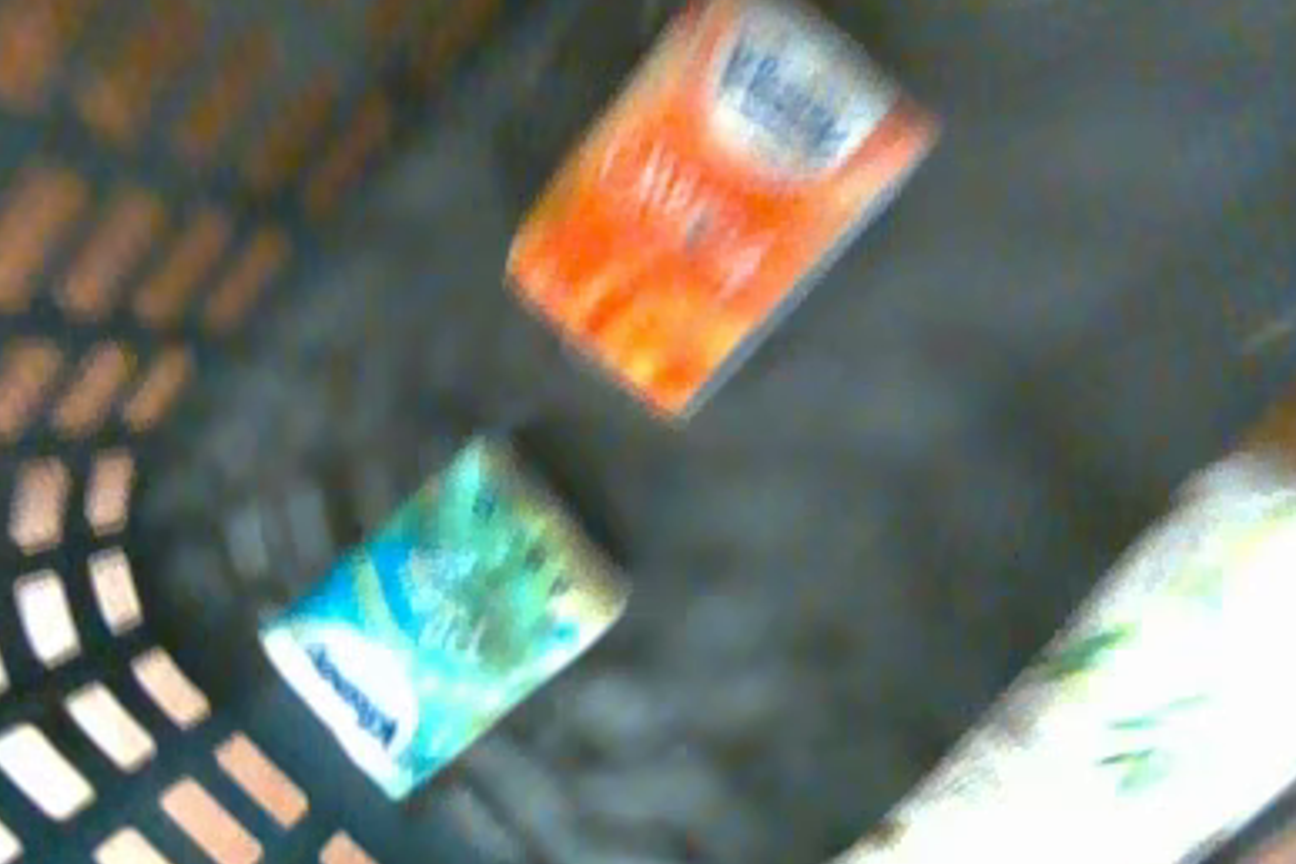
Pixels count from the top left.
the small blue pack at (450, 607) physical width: 50 millimeters
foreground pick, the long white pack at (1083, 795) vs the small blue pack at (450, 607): the long white pack
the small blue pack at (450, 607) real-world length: 77 millimeters
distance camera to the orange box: 219 millimeters
